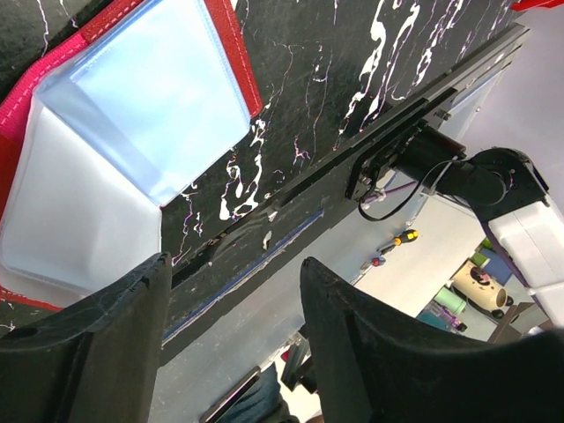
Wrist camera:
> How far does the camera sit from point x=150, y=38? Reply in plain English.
Point x=150, y=38 lies at roughly 13.3 centimeters from the camera.
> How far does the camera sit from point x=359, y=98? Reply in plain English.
Point x=359, y=98 lies at roughly 32.7 centimeters from the camera.
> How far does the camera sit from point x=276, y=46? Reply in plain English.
Point x=276, y=46 lies at roughly 20.7 centimeters from the camera.
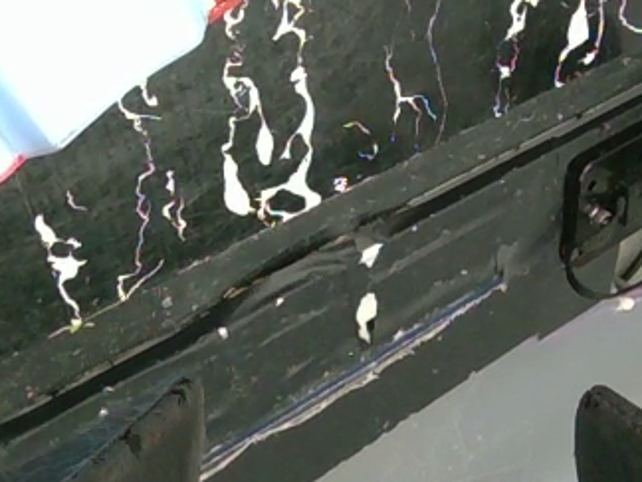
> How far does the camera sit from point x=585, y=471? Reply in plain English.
Point x=585, y=471 lies at roughly 13.5 centimeters from the camera.
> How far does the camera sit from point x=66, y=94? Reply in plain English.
Point x=66, y=94 lies at roughly 24.6 centimeters from the camera.
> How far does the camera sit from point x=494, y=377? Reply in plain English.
Point x=494, y=377 lies at roughly 48.2 centimeters from the camera.
